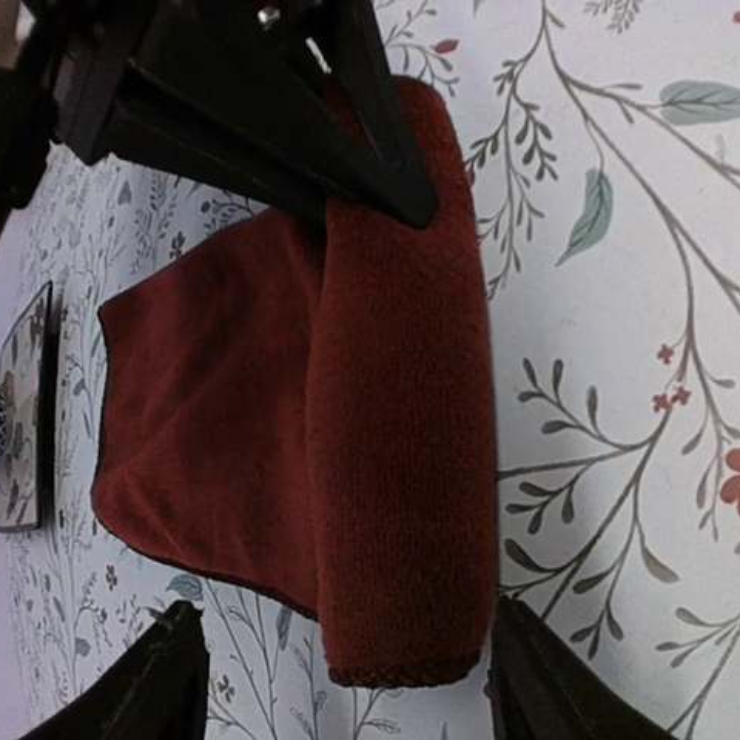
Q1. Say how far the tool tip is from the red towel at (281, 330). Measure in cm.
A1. 11.4 cm

